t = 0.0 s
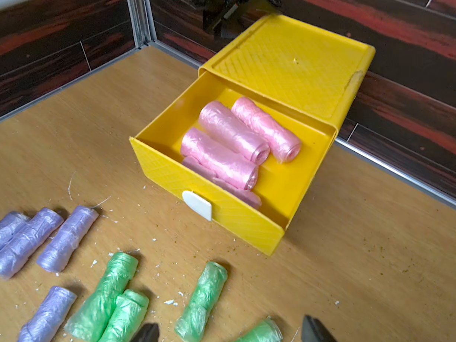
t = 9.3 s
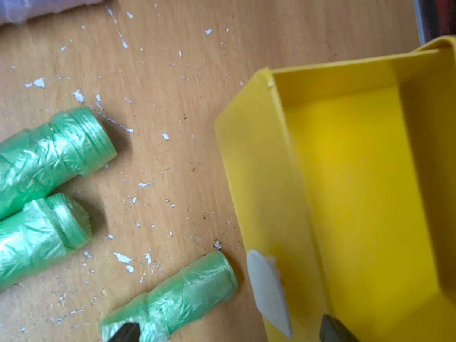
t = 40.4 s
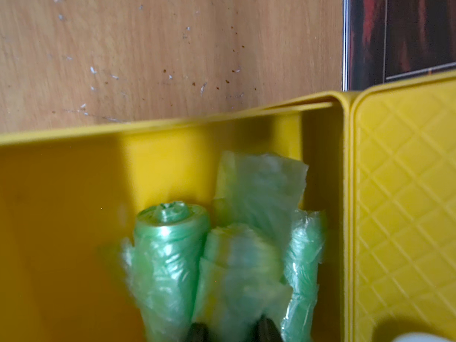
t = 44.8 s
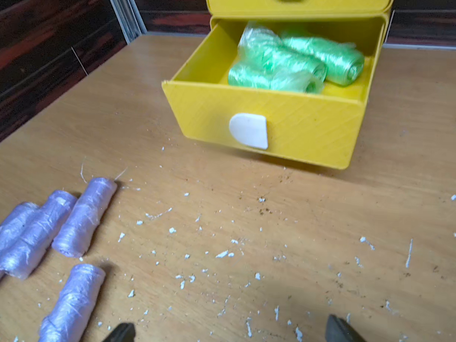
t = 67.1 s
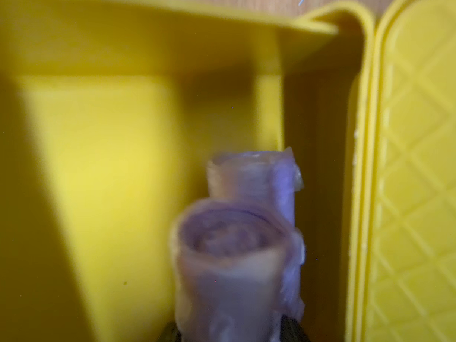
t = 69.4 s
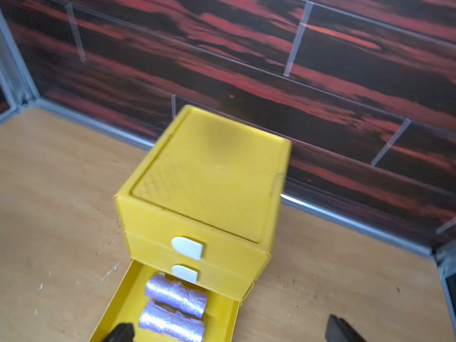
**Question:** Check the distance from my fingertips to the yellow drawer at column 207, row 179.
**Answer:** 9.5 inches.

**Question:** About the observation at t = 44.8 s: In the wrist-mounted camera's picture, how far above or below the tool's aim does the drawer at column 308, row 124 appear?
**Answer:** 1.6 inches up.

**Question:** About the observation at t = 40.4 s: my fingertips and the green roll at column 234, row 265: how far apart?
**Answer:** 1.0 inches.

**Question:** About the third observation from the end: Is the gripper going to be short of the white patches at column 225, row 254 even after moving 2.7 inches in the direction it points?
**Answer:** Yes.

